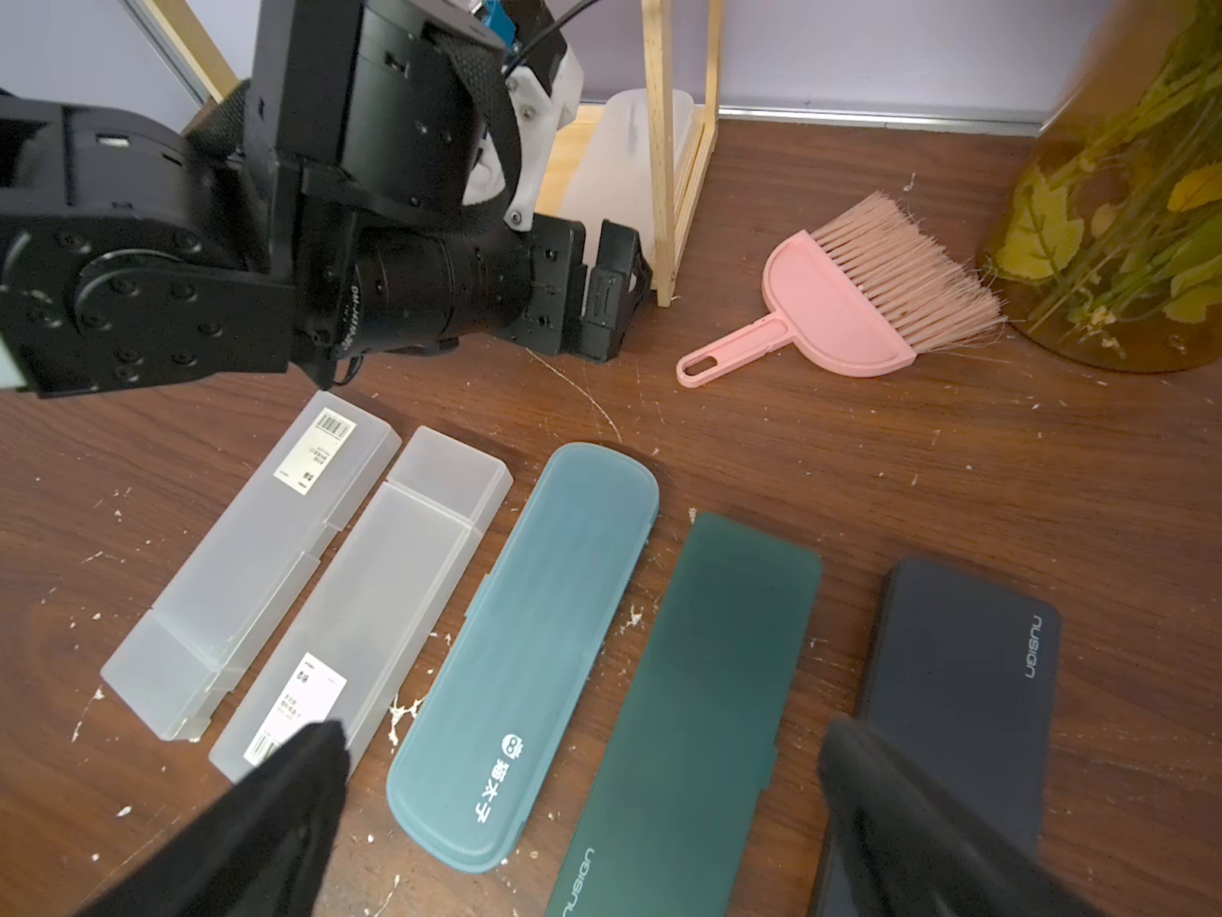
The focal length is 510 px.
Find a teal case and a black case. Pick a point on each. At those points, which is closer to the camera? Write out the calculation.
Teal case: pixel (481, 743), depth ≈ 27.0 cm
Black case: pixel (964, 654), depth ≈ 24.0 cm
Depths: 24.0 < 27.0
Closer: black case
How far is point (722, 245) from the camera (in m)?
0.41
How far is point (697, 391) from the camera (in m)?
0.36
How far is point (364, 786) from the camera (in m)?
0.29
